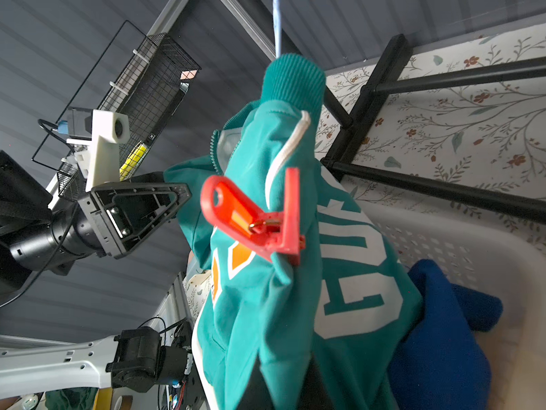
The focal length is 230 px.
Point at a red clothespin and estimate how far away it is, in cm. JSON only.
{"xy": [267, 232], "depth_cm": 7.6}
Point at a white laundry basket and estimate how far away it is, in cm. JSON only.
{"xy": [483, 258], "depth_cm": 16.5}
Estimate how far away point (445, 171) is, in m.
0.302
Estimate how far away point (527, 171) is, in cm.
24.3
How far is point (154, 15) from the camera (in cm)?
55.8
